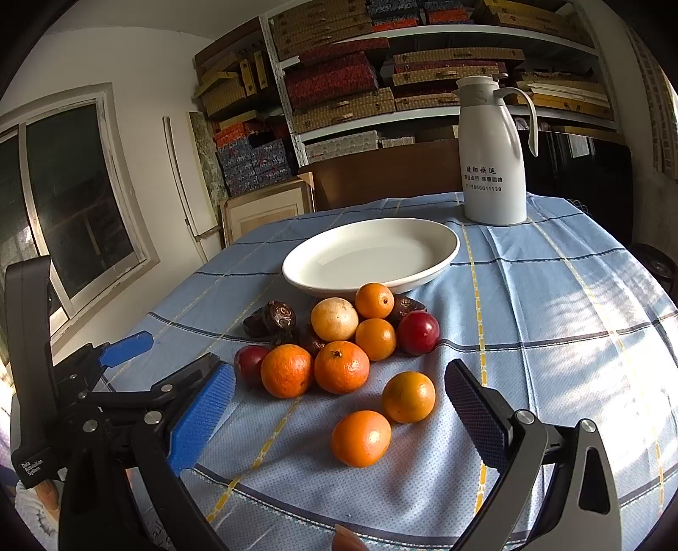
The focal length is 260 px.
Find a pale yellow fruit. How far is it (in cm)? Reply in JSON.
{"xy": [333, 316], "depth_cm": 22.4}
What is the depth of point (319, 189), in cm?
133.5
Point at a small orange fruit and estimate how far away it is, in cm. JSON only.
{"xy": [361, 437], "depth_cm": 13.8}
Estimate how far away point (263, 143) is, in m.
1.469
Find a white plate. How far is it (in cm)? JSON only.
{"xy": [401, 253], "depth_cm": 39.8}
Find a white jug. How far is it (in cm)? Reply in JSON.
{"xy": [490, 154], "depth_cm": 36.9}
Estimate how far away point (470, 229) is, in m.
0.439
